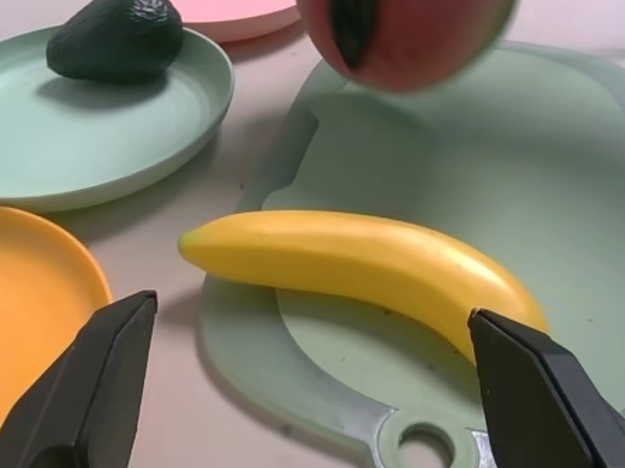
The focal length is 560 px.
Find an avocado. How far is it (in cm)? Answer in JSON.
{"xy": [123, 40], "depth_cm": 34.8}
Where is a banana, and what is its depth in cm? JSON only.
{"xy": [413, 270], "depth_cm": 21.8}
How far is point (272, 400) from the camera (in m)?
0.22
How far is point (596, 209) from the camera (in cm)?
27.8
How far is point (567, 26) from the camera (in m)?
0.42
